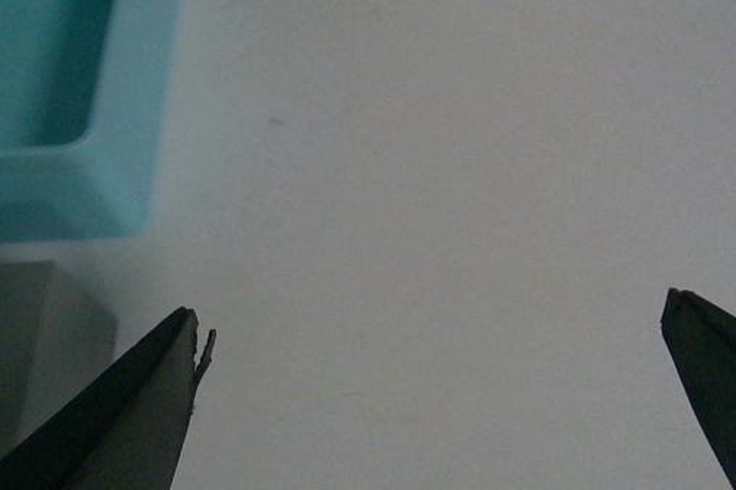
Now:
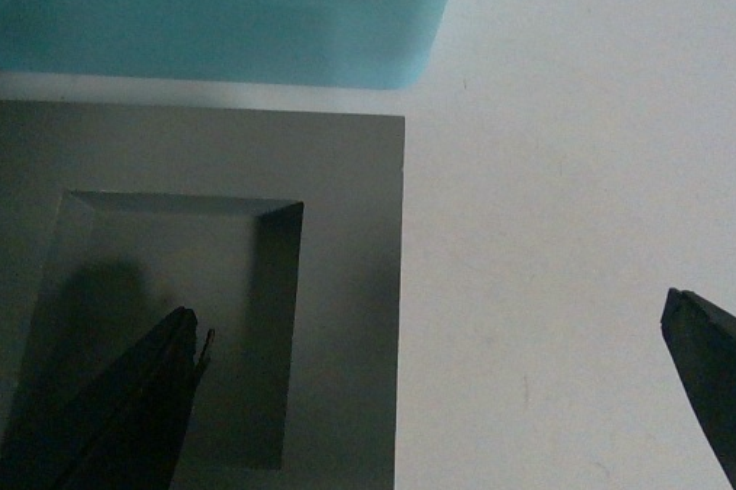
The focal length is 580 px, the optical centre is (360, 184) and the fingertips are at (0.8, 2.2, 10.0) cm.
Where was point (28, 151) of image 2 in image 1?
out of view
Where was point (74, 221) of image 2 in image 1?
out of view
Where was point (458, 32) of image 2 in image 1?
[174, 194]
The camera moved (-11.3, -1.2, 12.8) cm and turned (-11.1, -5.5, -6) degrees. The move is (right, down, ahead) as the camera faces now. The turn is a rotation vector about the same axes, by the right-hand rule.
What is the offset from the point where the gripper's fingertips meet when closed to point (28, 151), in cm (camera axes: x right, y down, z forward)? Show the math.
In image 1: out of view, so can't triangulate
Estimated depth: about 12.5 cm
Right of the camera = (x - centre x) * depth / focal length = (28 - 360) * 12.5 / 580 = -7.2 cm
Down from the camera = (y - centre y) * depth / focal length = (151 - 184) * 12.5 / 580 = -0.7 cm
From the fingertips = (right, down, depth) - fingertips = (-7.2, -0.7, 12.5) - (0.8, 2.2, 10.0) = (-8.0, -2.9, 2.5) cm
Would the fingertips close on that exact spot? no
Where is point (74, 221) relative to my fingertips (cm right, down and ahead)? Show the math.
In image 1: out of view, so can't triangulate
Estimated depth: about 12.4 cm
Right of the camera = (x - centre x) * depth / focal length = (74 - 360) * 12.4 / 580 = -6.1 cm
Down from the camera = (y - centre y) * depth / focal length = (221 - 184) * 12.4 / 580 = 0.8 cm
From the fingertips = (right, down, depth) - fingertips = (-6.1, 0.8, 12.4) - (0.8, 2.2, 10.0) = (-6.9, -1.4, 2.4) cm
Would the fingertips close on that exact spot? no
